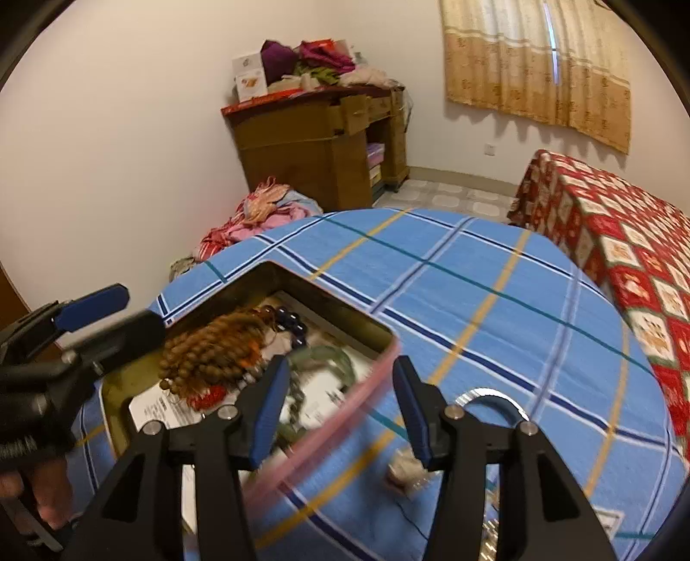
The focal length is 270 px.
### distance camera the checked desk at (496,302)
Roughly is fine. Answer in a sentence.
Relative to the camera, the checked desk at (496,302) sits at a depth of 0.21 m.

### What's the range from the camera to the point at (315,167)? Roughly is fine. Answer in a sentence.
The point at (315,167) has a depth from the camera of 1.06 m.

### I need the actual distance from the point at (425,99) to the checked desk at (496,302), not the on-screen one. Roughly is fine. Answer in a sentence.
The distance from the point at (425,99) to the checked desk at (496,302) is 1.99 m.

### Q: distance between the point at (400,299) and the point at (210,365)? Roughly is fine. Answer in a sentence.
The distance from the point at (400,299) to the point at (210,365) is 0.17 m.

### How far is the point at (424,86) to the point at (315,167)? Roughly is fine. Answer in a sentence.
The distance from the point at (424,86) to the point at (315,167) is 1.25 m.

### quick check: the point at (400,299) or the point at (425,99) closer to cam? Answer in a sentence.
Comparing the point at (400,299) and the point at (425,99), the smaller distance from the camera belongs to the point at (400,299).

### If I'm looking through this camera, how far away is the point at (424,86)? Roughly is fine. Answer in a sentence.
Looking through the camera, the point at (424,86) is about 1.41 m away.

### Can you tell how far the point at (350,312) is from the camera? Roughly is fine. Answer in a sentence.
The estimated depth of the point at (350,312) from the camera is 0.18 m.

